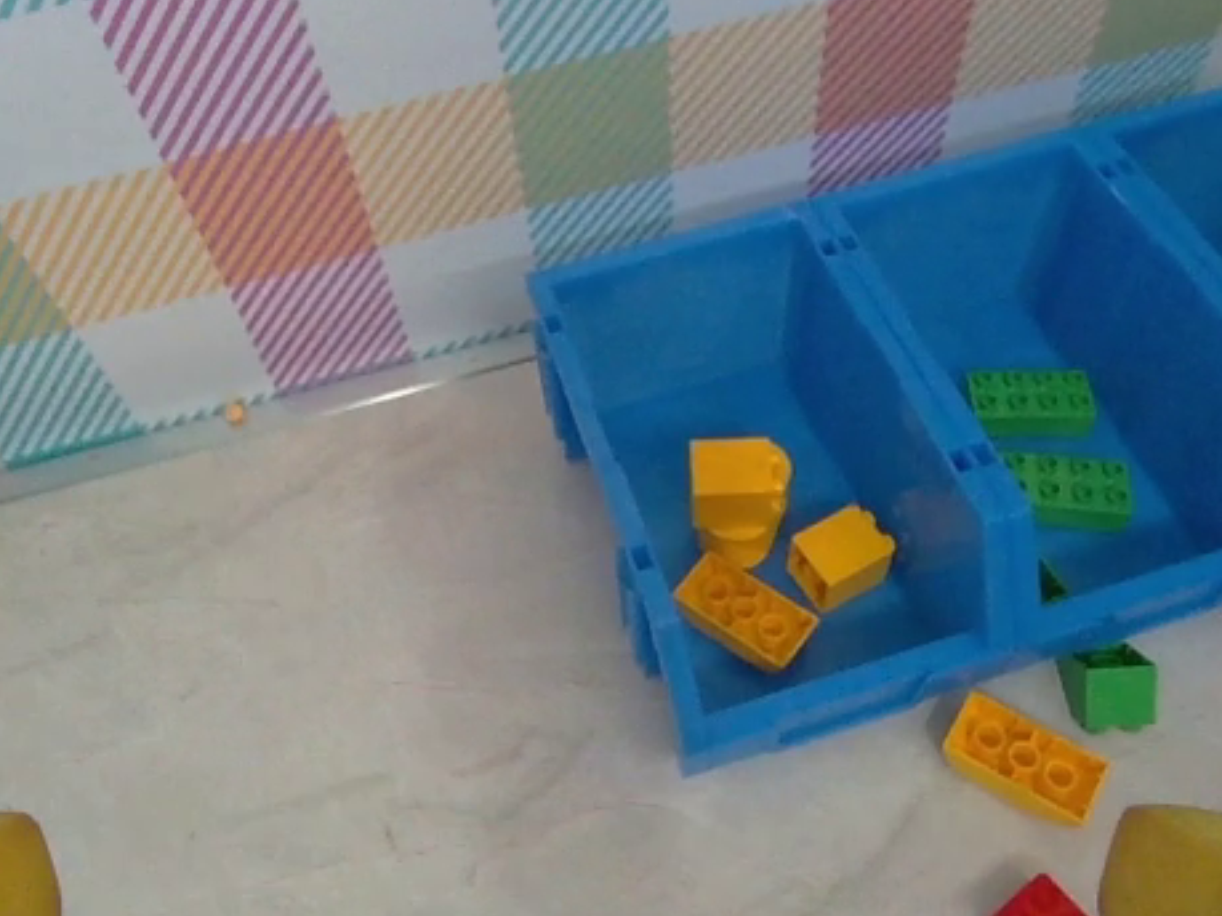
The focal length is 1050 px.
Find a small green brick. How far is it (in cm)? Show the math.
Position in the image: (1076, 493)
Opposite edges: (1068, 456), (1068, 525)
Apparent size = 525 - 456 = 69 px
Real size: about 3.6 cm
Depth = focal length * real size / apparent size = 1050 * 3.6 / 69 = 54.8 cm
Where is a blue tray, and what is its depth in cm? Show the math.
Position in the image: (1106, 248)
Opposite edges: (959, 160), (1089, 643)
Apparent size = sqrt((1089 - 959)^2 + (643 - 160)^2) = 500 px
Real size: about 25.0 cm
Depth = focal length * real size / apparent size = 1050 * 25.0 / 500 = 52.5 cm
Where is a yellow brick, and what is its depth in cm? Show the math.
Position in the image: (839, 560)
Opposite edges: (797, 580), (881, 535)
Apparent size = sqrt((881 - 797)^2 + (580 - 535)^2) = 95 px
Real size: about 4.6 cm
Depth = focal length * real size / apparent size = 1050 * 4.6 / 95 = 50.8 cm
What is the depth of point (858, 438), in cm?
52.8
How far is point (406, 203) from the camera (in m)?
0.575
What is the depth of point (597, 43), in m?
0.528
